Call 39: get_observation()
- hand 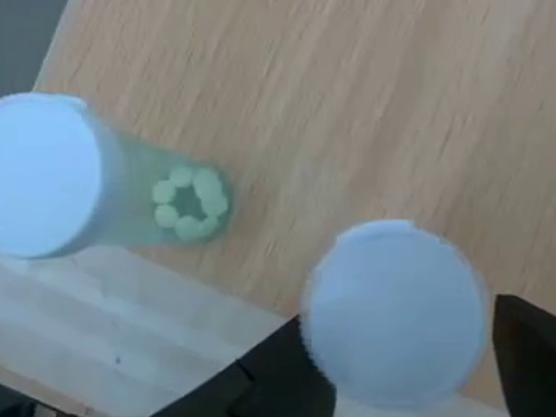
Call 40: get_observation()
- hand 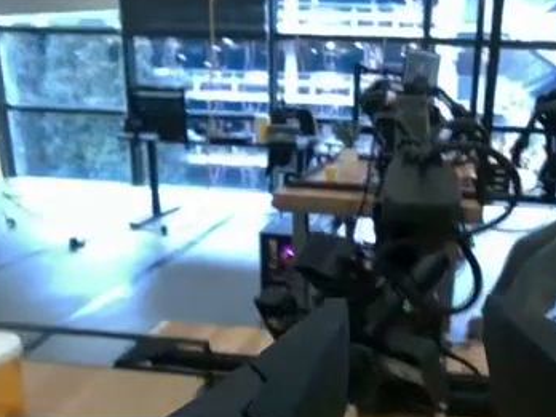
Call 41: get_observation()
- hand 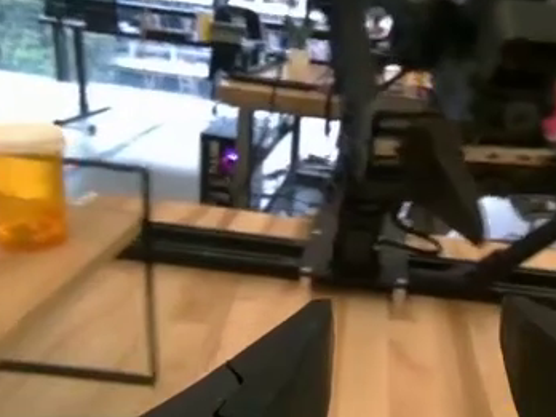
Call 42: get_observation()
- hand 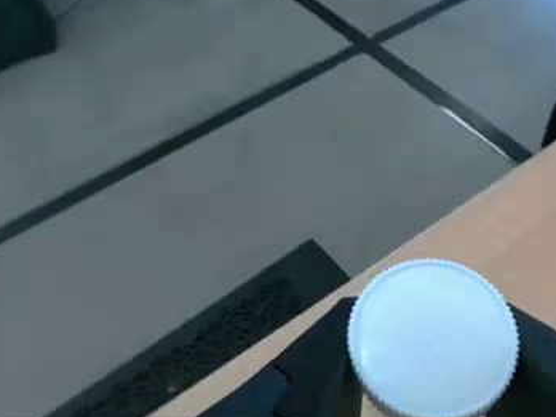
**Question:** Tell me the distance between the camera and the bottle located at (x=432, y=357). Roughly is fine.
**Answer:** 7 cm

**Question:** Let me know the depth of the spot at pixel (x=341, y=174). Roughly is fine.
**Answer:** 155 cm

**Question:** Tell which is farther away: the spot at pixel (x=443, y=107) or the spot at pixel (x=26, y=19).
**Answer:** the spot at pixel (x=26, y=19)

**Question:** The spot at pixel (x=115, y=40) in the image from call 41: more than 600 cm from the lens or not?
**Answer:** no

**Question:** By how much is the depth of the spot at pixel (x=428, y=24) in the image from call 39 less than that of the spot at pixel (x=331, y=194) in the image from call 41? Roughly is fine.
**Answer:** 48 cm

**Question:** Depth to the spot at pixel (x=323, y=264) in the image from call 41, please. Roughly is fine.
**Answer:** 59 cm

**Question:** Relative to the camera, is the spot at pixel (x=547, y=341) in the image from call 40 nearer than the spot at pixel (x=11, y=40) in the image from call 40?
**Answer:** yes

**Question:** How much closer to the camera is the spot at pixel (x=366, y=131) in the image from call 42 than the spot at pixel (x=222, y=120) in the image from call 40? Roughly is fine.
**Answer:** 295 cm

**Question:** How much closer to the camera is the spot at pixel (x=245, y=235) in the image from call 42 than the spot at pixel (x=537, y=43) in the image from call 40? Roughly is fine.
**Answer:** 239 cm

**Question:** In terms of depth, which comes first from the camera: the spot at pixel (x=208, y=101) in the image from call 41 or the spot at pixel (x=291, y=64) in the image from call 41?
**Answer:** the spot at pixel (x=291, y=64) in the image from call 41

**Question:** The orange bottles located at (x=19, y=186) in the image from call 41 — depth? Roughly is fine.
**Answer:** 30 cm

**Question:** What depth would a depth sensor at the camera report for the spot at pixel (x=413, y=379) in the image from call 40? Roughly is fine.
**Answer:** 35 cm

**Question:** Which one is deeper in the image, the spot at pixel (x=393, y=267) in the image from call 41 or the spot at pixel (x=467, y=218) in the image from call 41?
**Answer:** the spot at pixel (x=393, y=267) in the image from call 41

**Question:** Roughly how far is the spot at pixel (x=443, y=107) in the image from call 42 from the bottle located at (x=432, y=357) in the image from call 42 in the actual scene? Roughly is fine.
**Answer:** 169 cm

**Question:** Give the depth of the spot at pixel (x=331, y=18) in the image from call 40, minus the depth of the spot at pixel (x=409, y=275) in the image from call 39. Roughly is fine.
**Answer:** 416 cm

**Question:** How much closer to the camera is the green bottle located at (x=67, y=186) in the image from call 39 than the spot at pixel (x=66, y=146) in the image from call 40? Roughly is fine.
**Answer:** 491 cm

